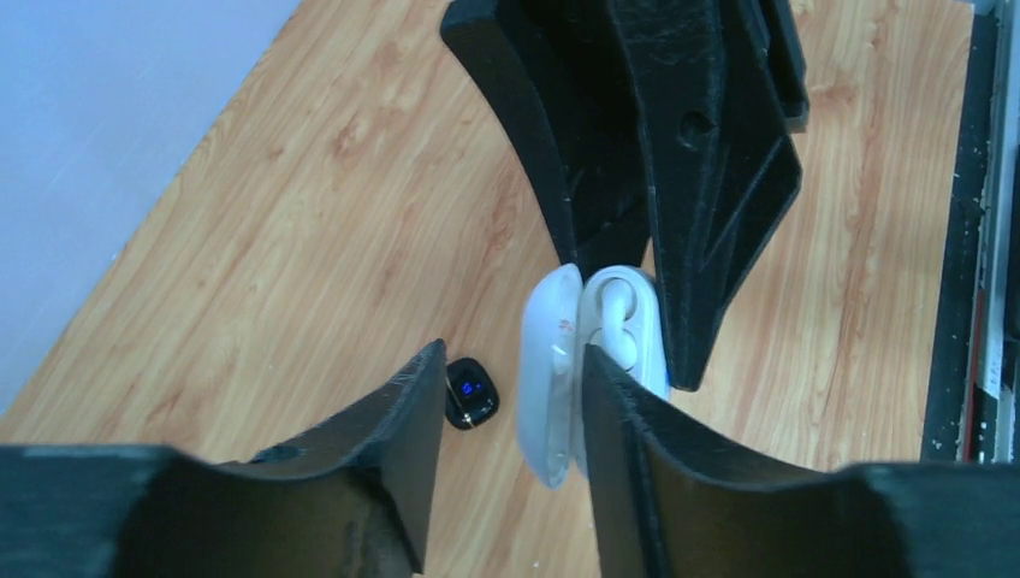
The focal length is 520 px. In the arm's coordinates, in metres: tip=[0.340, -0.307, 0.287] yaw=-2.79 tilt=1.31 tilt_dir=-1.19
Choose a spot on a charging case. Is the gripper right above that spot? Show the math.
Charging case: pixel (600, 312)
Spot straight below the gripper: (514, 354)
Gap right in the image: about 0.026 m
Gap up in the image: about 0.012 m
Image right, in the arm's axes = (cos(yaw), sin(yaw)) = (cos(-2.79), sin(-2.79)) = (-0.939, -0.344)
Image up, in the arm's axes = (-sin(yaw), cos(yaw)) = (0.344, -0.939)
Move = gap right * image right + gap up * image up = 0.026 * (-0.939, -0.344) + 0.012 * (0.344, -0.939) = (-0.020, -0.020) m
New position = tip + move = (0.340, -0.307) + (-0.020, -0.020) = (0.320, -0.327) m
Length of the move = sqrt((-0.020)^2 + (-0.020)^2) = 0.028 m
Lined up (within 0.02 m)? 0.028 >= 0.02, so no
